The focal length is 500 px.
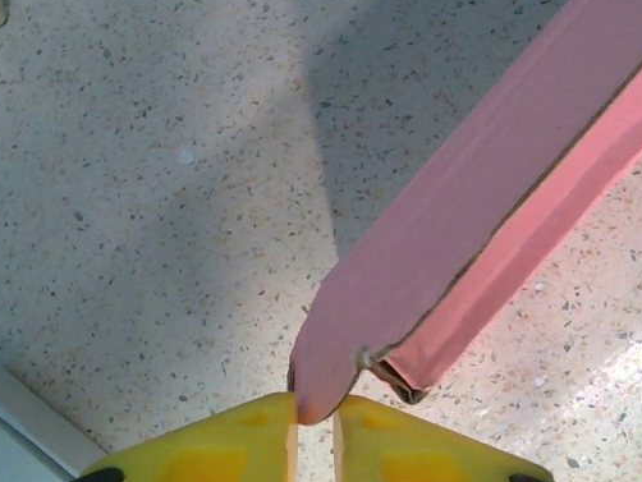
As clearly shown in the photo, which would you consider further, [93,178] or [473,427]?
[93,178]

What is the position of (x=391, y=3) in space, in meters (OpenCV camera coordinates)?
(0.034, -0.113, 0.235)

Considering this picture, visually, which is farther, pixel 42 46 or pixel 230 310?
pixel 42 46

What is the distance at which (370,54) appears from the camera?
0.235m

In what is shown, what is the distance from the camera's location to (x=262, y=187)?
9.35 inches

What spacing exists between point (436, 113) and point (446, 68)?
21 mm

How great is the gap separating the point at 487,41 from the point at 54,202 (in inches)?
8.90

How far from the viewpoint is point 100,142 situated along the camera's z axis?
24.9 cm

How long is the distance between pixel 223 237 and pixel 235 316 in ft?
0.126

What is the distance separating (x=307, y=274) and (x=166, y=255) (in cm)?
7.0

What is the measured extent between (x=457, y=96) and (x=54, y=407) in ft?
0.809

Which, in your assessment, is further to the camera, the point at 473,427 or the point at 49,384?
the point at 49,384

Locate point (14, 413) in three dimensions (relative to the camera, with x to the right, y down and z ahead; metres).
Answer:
(-0.138, 0.078, 0.219)

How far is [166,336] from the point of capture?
0.239m

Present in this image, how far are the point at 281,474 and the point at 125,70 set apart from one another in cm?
23.8

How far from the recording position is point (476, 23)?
229mm

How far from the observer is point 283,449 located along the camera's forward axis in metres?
0.070

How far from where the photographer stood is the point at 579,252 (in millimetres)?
218

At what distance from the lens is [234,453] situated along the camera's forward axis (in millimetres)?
71

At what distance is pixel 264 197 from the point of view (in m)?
0.237

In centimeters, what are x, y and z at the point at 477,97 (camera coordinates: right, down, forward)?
(7.1, -6.5, 22.7)
